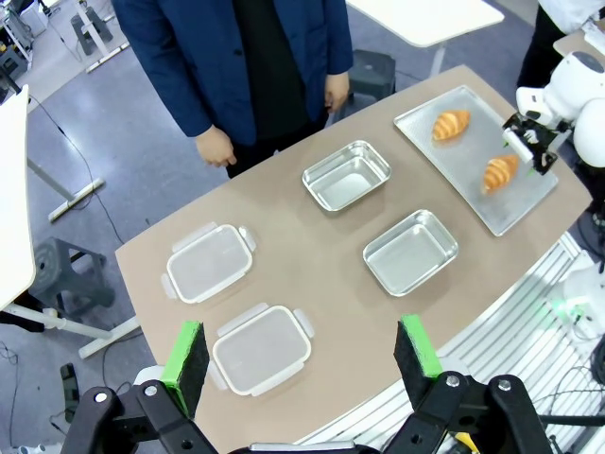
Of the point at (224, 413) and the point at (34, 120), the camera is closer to the point at (224, 413).
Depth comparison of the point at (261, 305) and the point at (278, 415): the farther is the point at (261, 305).
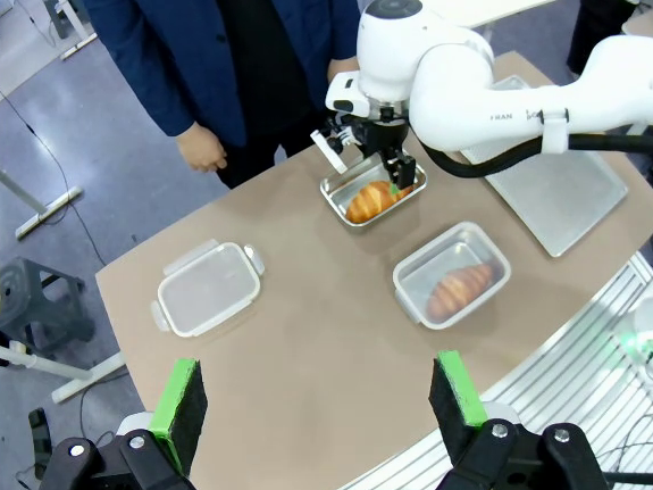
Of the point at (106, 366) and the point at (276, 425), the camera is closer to the point at (276, 425).
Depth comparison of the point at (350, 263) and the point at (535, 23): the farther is the point at (535, 23).
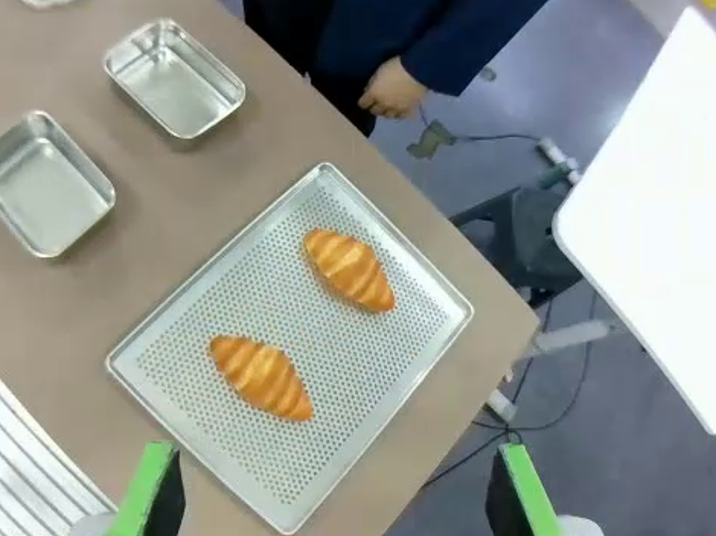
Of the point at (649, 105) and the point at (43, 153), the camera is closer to the point at (43, 153).
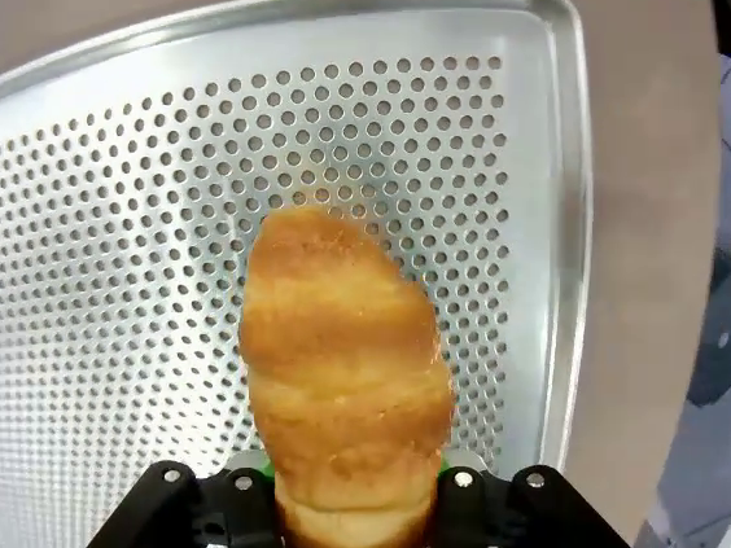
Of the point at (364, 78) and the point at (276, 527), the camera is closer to the point at (276, 527).
